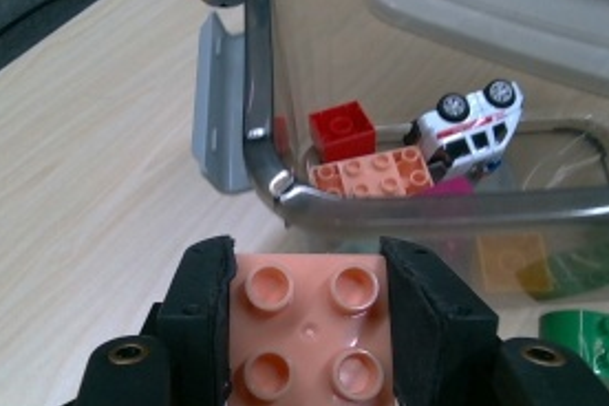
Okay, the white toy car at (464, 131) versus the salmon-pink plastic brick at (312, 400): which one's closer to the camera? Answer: salmon-pink plastic brick
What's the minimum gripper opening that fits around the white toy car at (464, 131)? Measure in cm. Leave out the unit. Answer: 6.3
